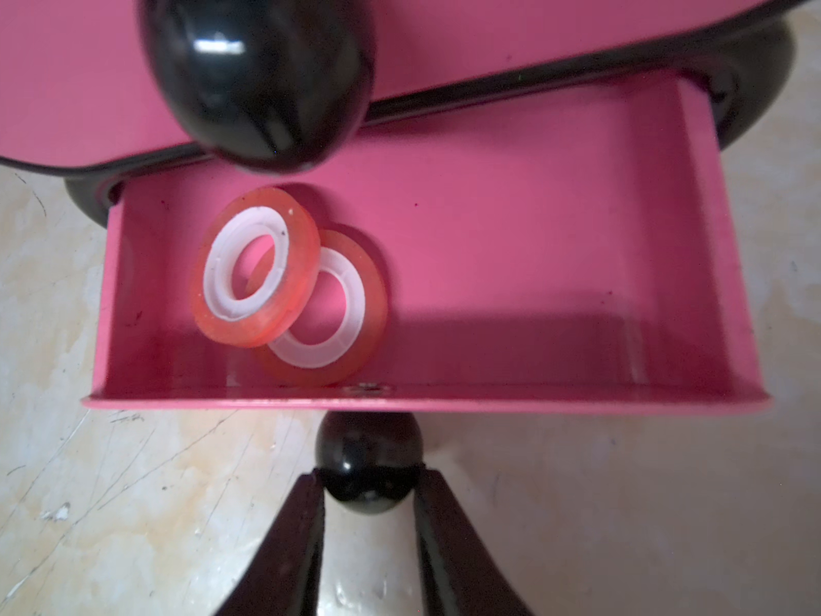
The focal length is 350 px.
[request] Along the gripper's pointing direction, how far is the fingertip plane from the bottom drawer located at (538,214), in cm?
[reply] roughly 4.5 centimetres
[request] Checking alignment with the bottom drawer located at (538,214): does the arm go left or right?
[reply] right
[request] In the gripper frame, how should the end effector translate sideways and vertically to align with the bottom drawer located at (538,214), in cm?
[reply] right: 5.3 centimetres, up: 6.3 centimetres
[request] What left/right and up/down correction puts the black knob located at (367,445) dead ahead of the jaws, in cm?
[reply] right: 0.0 centimetres, up: 1.8 centimetres
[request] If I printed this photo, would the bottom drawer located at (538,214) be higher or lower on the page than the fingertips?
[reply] higher
